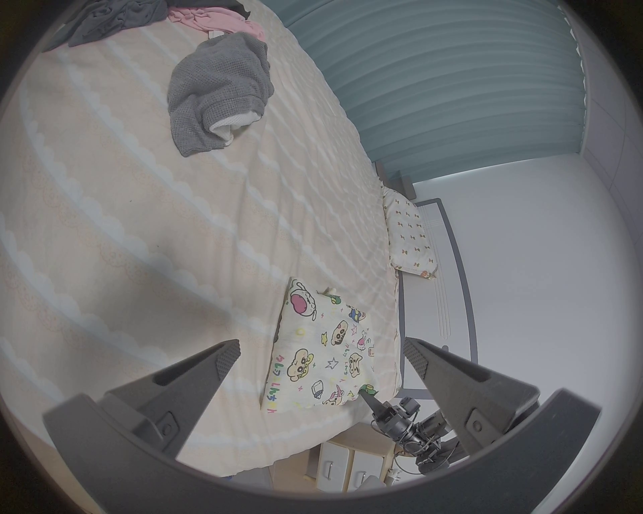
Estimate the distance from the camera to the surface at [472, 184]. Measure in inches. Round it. 46 inches
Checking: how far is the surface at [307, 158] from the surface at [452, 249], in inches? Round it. 47 inches
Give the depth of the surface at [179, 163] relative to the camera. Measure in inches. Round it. 6 inches
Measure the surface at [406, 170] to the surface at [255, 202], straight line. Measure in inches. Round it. 69 inches
